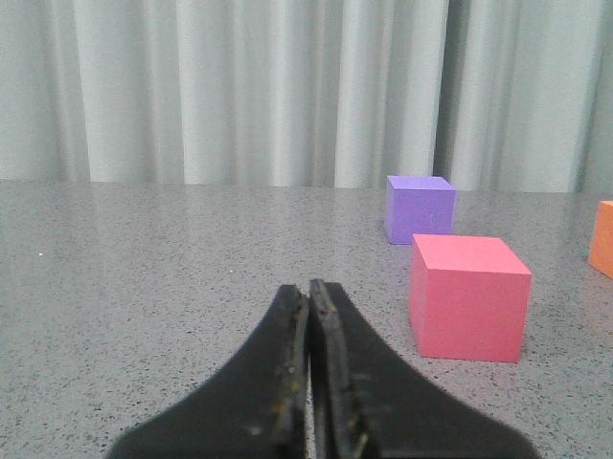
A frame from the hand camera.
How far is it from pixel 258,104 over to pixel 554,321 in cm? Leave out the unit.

50.7

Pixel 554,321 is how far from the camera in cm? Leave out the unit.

34.1

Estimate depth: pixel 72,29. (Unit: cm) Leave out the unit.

67.6

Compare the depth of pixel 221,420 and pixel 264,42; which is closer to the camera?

pixel 221,420

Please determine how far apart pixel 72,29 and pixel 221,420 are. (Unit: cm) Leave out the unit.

75.1

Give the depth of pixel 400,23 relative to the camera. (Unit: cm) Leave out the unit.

67.5

